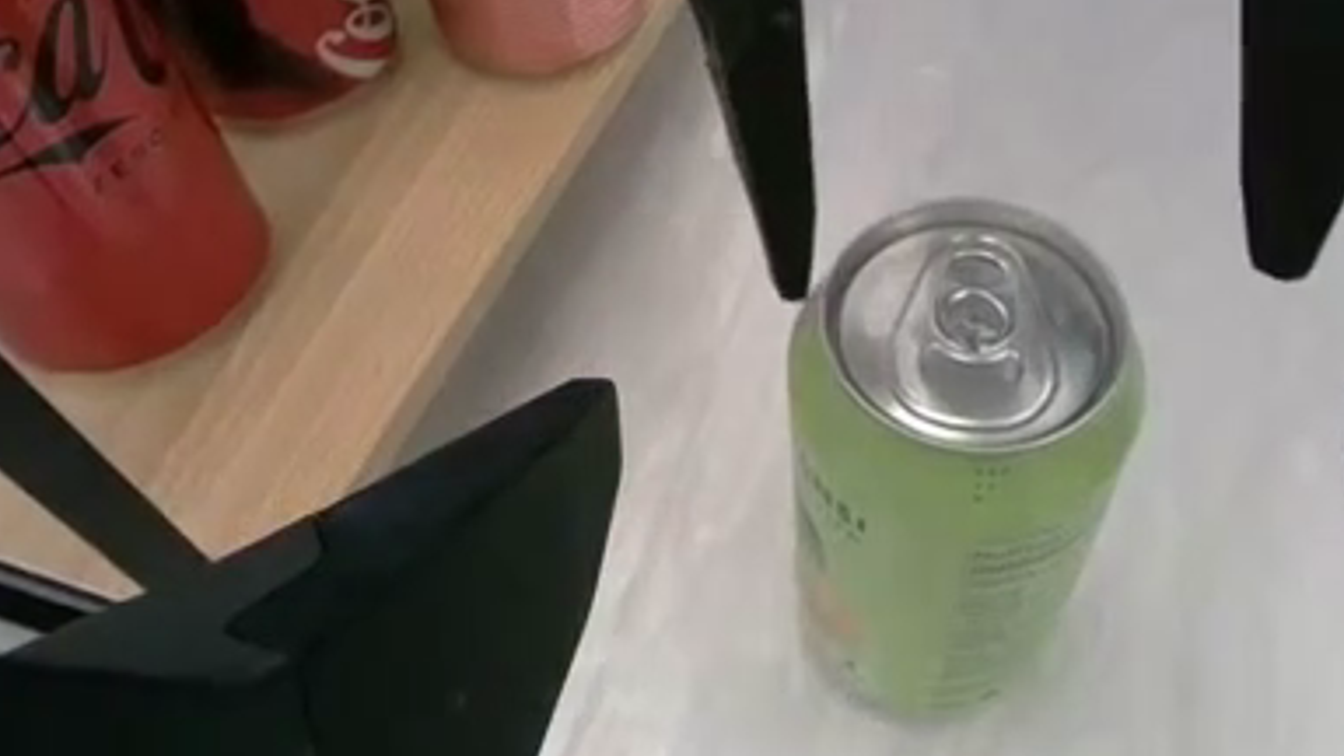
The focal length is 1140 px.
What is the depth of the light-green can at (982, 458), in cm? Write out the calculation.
Actual size ≈ 5.6 cm
Edges: (792, 458), (1125, 458)
Size in pixels = 1125 - 792 = 333 px
Distance from the camera = focal length × actual size / size in pixels = 1140 × 5.6 / 333 = 19.2 cm
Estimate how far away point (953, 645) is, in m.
0.224
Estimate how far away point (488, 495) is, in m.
0.079
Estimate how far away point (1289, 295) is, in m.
0.354
